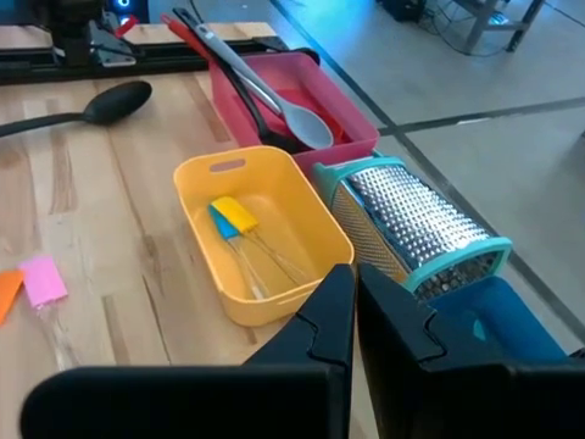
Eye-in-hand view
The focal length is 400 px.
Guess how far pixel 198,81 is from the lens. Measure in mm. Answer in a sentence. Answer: From where the picture was taken, pixel 198,81 is about 725 mm away.
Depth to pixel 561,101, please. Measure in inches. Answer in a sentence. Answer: Measured from the camera, pixel 561,101 is 113.9 in away.
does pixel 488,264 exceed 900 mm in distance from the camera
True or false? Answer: False.
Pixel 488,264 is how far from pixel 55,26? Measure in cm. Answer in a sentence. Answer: The actual distance between pixel 55,26 and pixel 488,264 is close to 68.5 cm.
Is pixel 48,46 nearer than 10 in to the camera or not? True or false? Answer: False.
